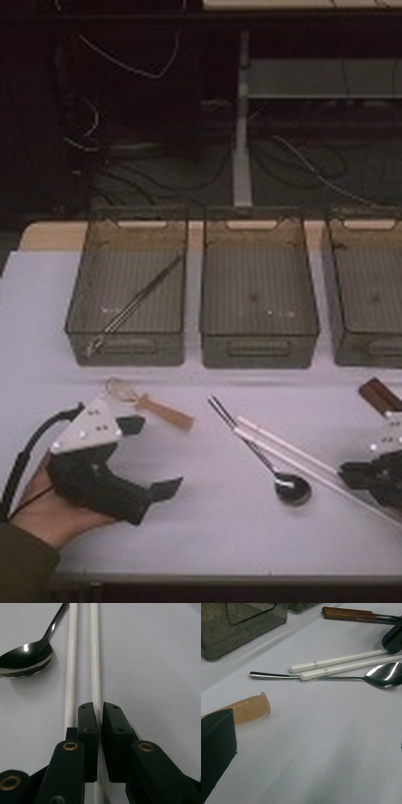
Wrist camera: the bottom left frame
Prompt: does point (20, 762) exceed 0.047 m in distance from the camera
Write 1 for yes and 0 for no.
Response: 1

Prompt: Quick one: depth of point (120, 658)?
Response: Around 0.14 m.

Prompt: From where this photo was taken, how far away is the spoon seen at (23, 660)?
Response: It's roughly 0.11 m from the lens.

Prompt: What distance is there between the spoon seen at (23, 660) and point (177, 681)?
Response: That's roughly 0.10 m.

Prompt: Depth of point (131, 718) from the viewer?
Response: I'd say 0.12 m.

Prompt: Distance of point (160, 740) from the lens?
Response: About 0.11 m from the camera.

